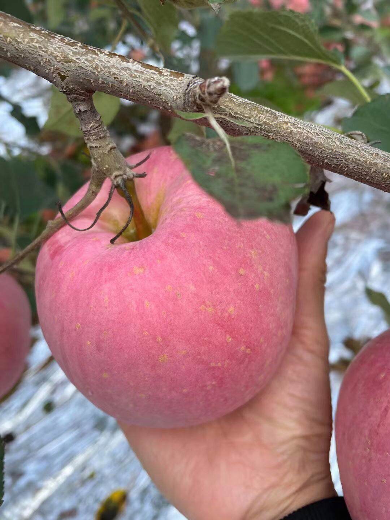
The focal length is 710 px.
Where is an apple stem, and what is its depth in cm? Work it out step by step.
Location: (138, 212)
Edges: (129, 179), (145, 237)
Apparent size = sqrt((145 - 129)^2 + (237 - 179)^2) = 60 px
Real size ≈ 2.4 cm
Depth = focal length * real size / apparent size = 710 * 2.4 / 60 = 28.4 cm
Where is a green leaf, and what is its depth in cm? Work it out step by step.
Location: (249, 174)
Edges: (176, 151), (304, 192)
Apparent size = sqrt((304 - 176)^2 + (192 - 151)^2) = 134 px
Real size ≈ 4.0 cm
Depth = focal length * real size / apparent size = 710 * 4.0 / 134 = 21.2 cm
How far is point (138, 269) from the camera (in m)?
0.255
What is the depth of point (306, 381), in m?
0.369
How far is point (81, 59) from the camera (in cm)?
23.7
